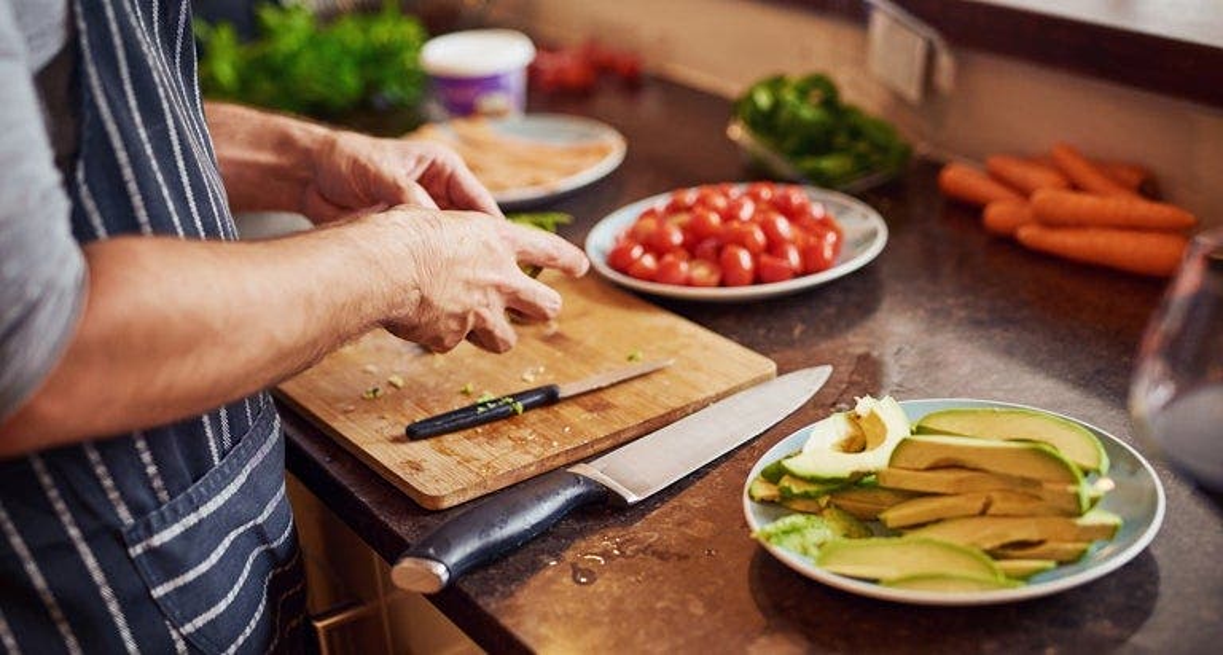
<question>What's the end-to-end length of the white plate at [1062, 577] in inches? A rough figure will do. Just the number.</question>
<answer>9</answer>
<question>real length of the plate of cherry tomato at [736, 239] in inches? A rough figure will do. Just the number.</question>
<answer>9</answer>
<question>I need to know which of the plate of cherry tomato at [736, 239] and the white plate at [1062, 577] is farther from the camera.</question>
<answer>plate of cherry tomato</answer>
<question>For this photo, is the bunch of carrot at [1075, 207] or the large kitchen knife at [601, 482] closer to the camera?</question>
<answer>large kitchen knife</answer>
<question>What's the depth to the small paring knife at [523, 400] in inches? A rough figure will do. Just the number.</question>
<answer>49</answer>
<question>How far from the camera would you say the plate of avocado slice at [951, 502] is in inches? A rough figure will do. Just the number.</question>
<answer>42</answer>
